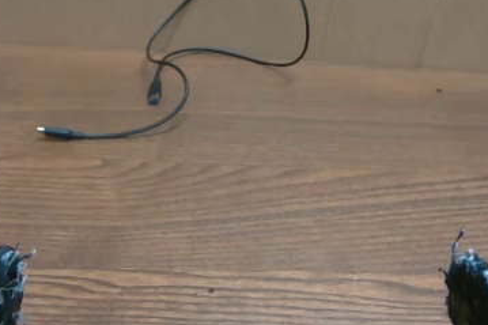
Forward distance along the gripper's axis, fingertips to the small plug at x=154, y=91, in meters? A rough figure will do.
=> 0.39 m
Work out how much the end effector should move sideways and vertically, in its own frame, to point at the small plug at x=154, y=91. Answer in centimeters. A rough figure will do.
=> 10 cm left; 12 cm down
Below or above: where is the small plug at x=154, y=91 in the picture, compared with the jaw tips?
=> above
